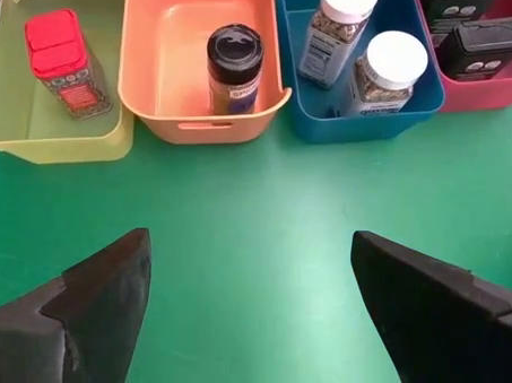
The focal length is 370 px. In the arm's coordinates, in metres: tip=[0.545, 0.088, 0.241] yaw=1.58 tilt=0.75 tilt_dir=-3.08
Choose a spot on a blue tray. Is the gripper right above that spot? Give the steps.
Blue tray: at (321, 128)
Spot straight below the gripper: (242, 304)
Error right in the image ≈ 0.071 m
Error up in the image ≈ 0.147 m
Image right, in the arm's axes = (cos(yaw), sin(yaw)) = (cos(1.58), sin(1.58)) = (-0.009, 1.000)
Image up, in the arm's axes = (-sin(yaw), cos(yaw)) = (-1.000, -0.009)
Move = error right × image right + error up × image up = 0.071 × (-0.009, 1.000) + 0.147 × (-1.000, -0.009) = (-0.148, 0.070) m
Goal = tip + move = (0.545, 0.088) + (-0.148, 0.070) = (0.397, 0.158) m
Distance to move = √((-0.148)² + 0.070²) = 0.164 m
Lined up (within 0.02 m)? 0.164 ≥ 0.02, so no
